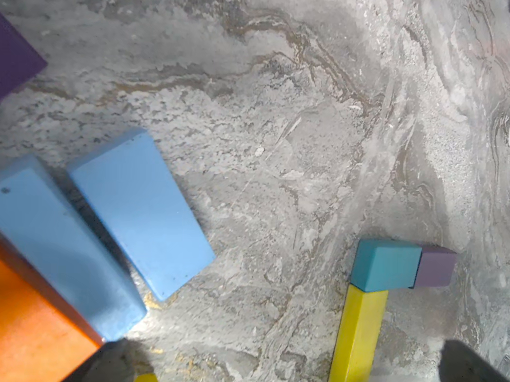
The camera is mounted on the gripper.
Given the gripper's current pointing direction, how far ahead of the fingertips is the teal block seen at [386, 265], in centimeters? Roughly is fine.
roughly 11 centimeters
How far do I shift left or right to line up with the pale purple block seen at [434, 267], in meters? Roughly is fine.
right by 0.12 meters
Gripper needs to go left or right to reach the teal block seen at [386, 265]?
right
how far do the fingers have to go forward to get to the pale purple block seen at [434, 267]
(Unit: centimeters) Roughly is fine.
roughly 14 centimeters
